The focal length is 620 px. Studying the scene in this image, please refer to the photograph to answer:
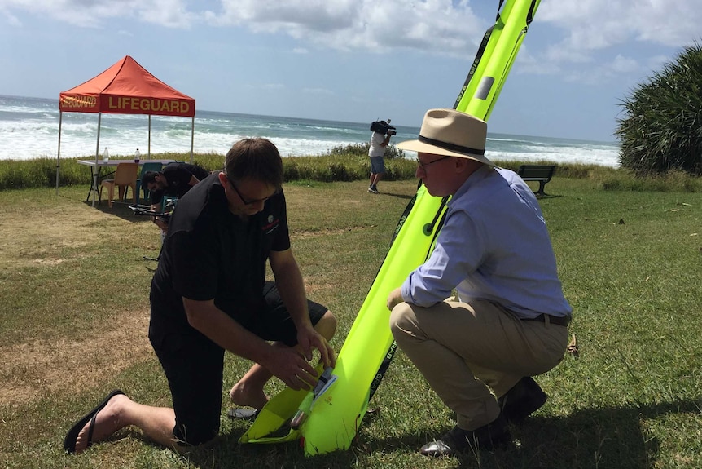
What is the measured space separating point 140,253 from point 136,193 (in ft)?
16.4

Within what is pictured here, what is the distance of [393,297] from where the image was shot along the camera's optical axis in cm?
296

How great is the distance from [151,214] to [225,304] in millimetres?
4011

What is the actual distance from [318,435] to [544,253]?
4.48 ft

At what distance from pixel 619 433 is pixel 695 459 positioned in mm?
333

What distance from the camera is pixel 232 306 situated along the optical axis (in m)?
3.29

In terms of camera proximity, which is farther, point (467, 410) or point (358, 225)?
point (358, 225)

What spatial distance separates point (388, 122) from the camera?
17.6m

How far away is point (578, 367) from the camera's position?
12.2 ft

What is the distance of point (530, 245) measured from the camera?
266 centimetres

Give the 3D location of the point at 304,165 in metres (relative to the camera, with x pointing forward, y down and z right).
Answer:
(20.11, -2.26, -1.50)

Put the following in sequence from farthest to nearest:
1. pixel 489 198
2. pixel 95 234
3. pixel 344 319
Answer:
pixel 95 234 → pixel 344 319 → pixel 489 198

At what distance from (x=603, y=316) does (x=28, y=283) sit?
6.63 m

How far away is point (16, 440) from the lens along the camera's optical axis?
12.2 ft

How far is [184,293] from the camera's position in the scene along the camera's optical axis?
9.68 feet

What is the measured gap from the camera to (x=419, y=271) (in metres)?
2.70

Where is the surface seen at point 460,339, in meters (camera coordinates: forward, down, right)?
(2.70, 0.46, 0.48)

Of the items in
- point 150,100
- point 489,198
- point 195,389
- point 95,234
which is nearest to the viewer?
point 489,198

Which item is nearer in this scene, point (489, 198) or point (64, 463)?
point (489, 198)

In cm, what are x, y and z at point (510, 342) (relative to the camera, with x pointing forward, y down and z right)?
(269, 47, 69)

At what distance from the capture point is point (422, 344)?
275 centimetres

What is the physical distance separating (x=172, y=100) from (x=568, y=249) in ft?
31.6
